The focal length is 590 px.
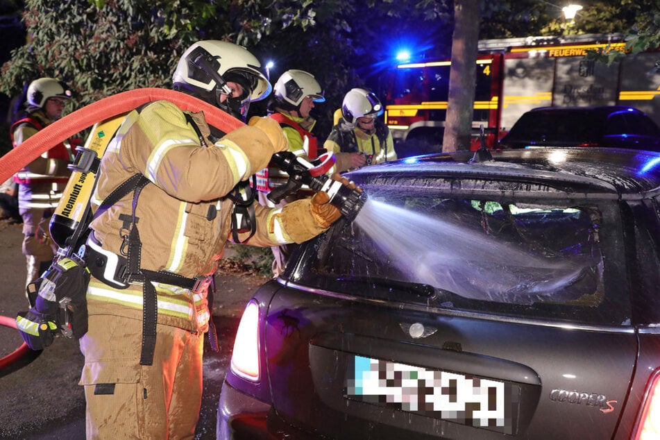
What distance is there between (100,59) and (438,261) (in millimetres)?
8775

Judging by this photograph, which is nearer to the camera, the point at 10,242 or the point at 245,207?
the point at 245,207

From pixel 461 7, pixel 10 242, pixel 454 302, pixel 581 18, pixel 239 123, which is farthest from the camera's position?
pixel 581 18

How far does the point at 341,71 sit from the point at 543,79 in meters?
6.05

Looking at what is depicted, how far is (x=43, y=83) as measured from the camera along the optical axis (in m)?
5.46

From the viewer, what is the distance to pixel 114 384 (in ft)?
7.15

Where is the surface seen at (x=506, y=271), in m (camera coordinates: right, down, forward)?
(0.75, 0.22, 2.53)

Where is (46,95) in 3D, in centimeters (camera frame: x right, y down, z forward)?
(-259, -114, 540)

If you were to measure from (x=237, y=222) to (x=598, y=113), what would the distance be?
802cm

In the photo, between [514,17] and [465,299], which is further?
[514,17]

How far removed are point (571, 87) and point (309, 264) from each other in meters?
13.0

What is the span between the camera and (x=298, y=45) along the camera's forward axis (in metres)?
9.68

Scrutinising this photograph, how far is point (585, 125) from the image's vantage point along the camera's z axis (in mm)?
8938

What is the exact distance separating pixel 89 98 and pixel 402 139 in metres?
7.87

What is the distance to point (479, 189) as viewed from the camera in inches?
83.4

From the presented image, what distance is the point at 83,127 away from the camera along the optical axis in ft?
7.57

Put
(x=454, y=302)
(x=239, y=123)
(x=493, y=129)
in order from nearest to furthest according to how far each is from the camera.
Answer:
1. (x=454, y=302)
2. (x=239, y=123)
3. (x=493, y=129)

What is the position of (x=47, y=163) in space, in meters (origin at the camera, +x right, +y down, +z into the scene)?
(-2.49, -0.50, 5.23)

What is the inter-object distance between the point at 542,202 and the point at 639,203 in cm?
30

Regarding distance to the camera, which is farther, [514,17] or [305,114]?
[514,17]

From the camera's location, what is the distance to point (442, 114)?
14.5m

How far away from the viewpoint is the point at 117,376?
217 centimetres

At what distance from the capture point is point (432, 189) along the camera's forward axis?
87.4 inches
